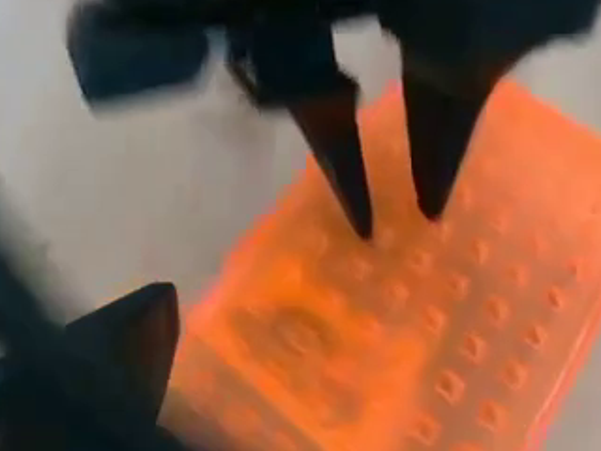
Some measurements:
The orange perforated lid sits 13.2 centimeters from the gripper's fingertips.
